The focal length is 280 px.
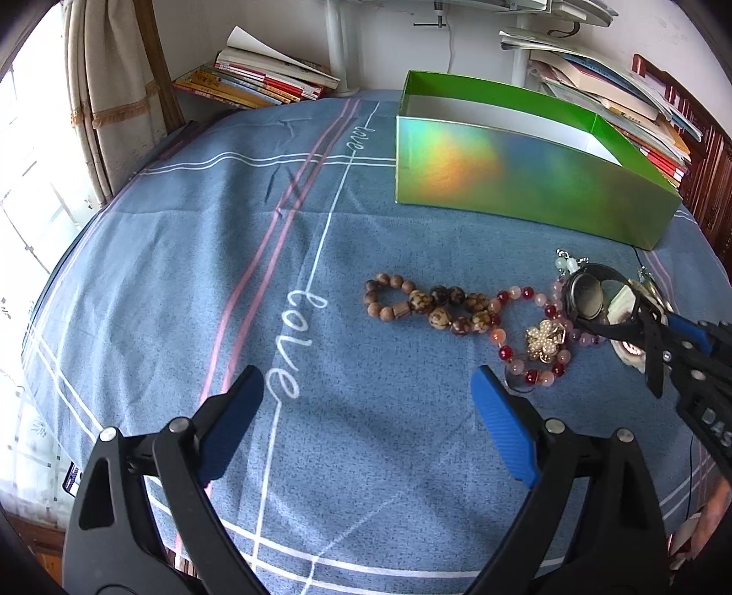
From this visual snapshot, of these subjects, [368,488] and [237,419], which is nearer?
[237,419]

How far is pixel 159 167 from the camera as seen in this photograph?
33.1 cm

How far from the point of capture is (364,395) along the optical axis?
0.425 feet

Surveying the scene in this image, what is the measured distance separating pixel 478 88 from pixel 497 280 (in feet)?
0.89

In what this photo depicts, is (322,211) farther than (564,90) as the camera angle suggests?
No

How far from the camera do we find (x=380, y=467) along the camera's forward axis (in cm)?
10.7

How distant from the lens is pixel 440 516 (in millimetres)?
90

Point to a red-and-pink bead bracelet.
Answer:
(526, 330)

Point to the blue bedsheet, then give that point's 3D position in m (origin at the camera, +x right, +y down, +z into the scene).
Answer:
(183, 275), at (-0.140, -0.012, 0.184)

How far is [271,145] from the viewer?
0.31 metres

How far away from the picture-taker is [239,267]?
18.2cm

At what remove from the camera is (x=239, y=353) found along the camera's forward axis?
143mm

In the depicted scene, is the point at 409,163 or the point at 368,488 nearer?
the point at 368,488

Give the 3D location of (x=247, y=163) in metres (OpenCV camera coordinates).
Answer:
(-0.136, -0.146, 0.279)

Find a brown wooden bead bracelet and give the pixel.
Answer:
(426,307)

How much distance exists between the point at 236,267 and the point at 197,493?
162 millimetres

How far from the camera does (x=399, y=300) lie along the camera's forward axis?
0.16 meters

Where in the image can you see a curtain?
[110,92]

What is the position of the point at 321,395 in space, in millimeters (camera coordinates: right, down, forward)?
(-22, 52, 131)

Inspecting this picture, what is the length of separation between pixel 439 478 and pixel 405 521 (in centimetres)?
2.5

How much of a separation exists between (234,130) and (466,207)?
1.250 feet
